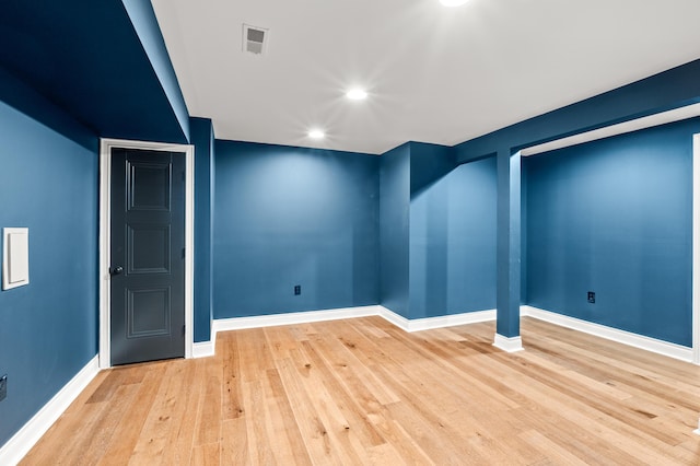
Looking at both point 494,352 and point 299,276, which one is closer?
point 494,352

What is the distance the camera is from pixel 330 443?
196 cm

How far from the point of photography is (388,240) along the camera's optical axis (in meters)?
4.64

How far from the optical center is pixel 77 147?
2557 mm

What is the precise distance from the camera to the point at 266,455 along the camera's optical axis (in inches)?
72.9

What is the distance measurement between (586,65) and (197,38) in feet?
8.26

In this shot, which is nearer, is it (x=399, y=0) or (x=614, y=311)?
(x=399, y=0)

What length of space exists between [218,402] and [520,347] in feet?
10.0

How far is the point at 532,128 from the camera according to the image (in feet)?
10.6

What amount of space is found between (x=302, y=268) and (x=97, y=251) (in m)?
2.27

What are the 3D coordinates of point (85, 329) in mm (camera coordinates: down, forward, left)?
(820, 2734, 2238)

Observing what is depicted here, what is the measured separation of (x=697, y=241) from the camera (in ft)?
10.3

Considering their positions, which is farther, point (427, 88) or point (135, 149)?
point (135, 149)

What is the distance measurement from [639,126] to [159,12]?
14.9ft

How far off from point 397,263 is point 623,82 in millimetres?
2884

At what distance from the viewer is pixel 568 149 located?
4.38 meters

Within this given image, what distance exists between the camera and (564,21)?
174 centimetres

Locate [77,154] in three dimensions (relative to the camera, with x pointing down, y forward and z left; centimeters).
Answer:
(-62, 256, 217)

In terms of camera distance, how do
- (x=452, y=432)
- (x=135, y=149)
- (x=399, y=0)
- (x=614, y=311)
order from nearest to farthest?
(x=399, y=0) → (x=452, y=432) → (x=135, y=149) → (x=614, y=311)

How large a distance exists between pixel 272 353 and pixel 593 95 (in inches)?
148

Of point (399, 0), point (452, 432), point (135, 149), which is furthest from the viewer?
point (135, 149)

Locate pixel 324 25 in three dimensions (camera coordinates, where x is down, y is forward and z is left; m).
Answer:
(-1.14, 1.78, 0.14)

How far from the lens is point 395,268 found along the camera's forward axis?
4465mm
